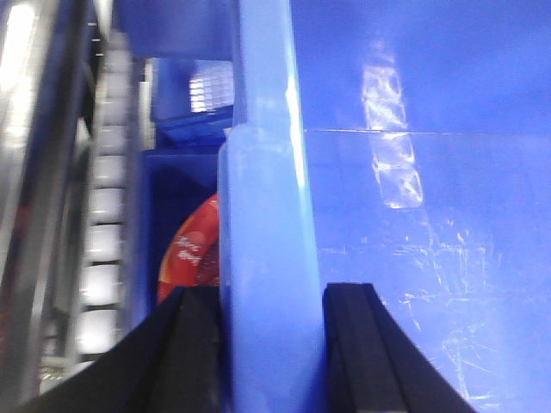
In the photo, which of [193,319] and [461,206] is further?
[461,206]

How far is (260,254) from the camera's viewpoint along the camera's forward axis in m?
0.095

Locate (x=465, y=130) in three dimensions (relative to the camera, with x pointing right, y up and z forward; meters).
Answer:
(0.154, 0.045, 0.326)

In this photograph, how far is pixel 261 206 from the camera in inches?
3.92

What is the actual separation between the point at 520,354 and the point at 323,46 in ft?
0.814

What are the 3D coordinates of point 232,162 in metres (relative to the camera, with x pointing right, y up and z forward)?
(-0.008, 0.006, 0.103)

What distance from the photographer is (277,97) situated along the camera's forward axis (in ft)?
0.374

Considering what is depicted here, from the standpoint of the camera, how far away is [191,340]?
83mm

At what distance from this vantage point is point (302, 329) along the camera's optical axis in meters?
0.088

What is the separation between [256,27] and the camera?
0.121 m

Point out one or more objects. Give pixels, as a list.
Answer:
- red package (194, 249)

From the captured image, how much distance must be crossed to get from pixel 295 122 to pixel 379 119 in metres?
0.223

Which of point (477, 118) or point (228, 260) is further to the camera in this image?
point (477, 118)

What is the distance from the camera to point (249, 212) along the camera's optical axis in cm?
9.9

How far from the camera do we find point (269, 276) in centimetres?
9.2

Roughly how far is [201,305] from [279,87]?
6.0 cm

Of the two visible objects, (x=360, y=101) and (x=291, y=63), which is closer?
(x=291, y=63)

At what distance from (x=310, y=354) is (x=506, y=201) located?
0.295 metres
